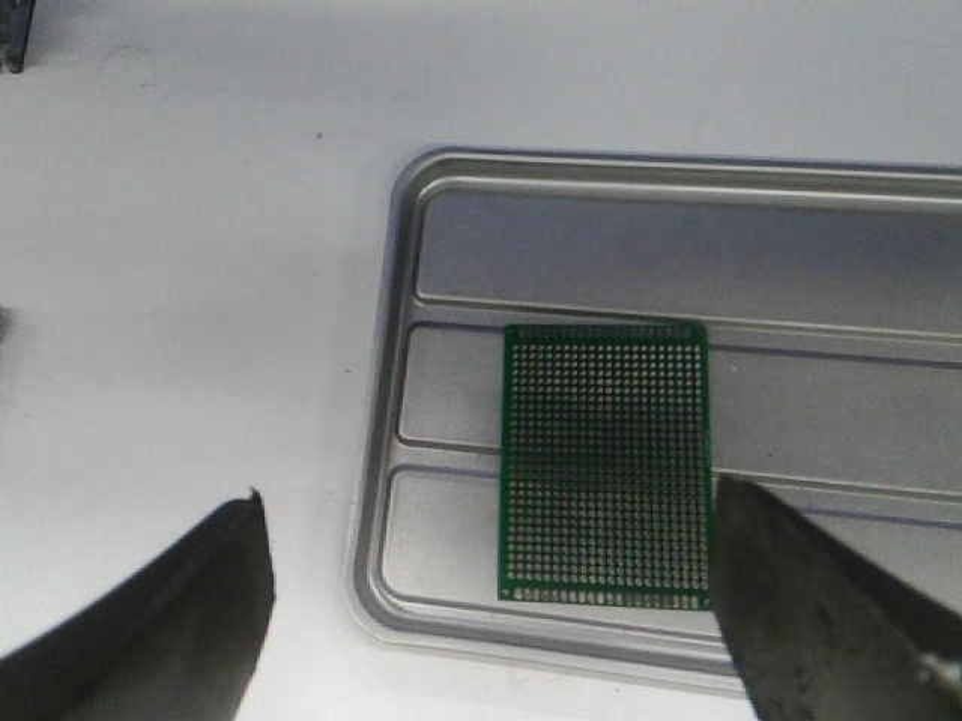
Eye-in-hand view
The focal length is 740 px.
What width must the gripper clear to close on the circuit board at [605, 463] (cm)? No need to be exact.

6 cm

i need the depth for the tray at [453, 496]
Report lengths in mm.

220 mm

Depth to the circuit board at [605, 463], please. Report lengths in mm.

217 mm

